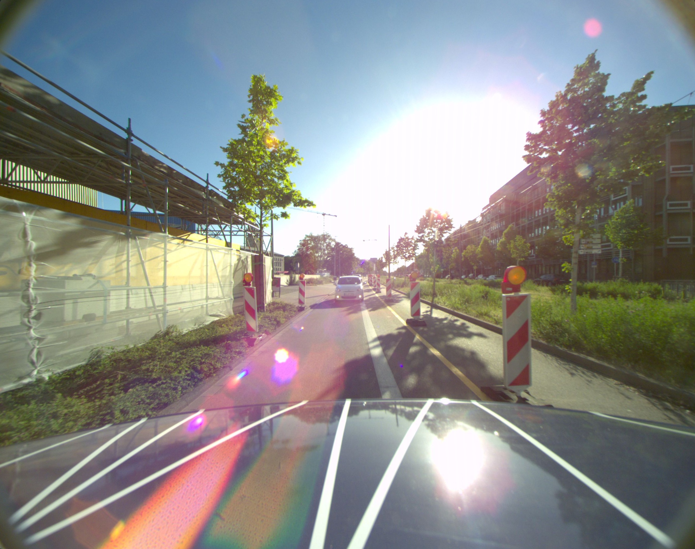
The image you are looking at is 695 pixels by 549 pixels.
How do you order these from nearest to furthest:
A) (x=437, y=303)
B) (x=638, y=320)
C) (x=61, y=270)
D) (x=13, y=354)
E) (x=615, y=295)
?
1. (x=13, y=354)
2. (x=638, y=320)
3. (x=61, y=270)
4. (x=437, y=303)
5. (x=615, y=295)

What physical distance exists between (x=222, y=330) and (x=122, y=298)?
2416 millimetres

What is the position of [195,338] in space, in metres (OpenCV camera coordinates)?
(-3.26, 1.29, 5.18)

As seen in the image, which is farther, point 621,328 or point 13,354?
point 621,328

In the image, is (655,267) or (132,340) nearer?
(132,340)

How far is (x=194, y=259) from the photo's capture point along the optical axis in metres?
5.66

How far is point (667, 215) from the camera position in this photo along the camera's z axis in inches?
1148

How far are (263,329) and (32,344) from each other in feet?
11.3

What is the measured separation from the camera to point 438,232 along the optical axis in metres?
14.7

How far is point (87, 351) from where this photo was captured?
11.2ft

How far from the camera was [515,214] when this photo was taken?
195ft

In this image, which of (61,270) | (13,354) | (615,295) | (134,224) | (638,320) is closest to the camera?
(13,354)

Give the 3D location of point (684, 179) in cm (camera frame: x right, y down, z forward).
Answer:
(3905, -1138, 2841)

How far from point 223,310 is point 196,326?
1242 millimetres

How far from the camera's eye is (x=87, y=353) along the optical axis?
3.53 m

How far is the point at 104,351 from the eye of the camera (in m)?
4.18

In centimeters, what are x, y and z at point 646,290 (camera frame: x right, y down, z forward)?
(1499, 67, 1228)

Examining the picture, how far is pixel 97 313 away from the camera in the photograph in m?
3.56

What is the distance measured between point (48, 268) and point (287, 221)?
5.79 m

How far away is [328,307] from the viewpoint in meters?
12.4

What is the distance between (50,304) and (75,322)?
438 mm

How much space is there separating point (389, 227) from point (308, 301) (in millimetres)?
30119

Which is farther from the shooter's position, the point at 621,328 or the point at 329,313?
the point at 329,313
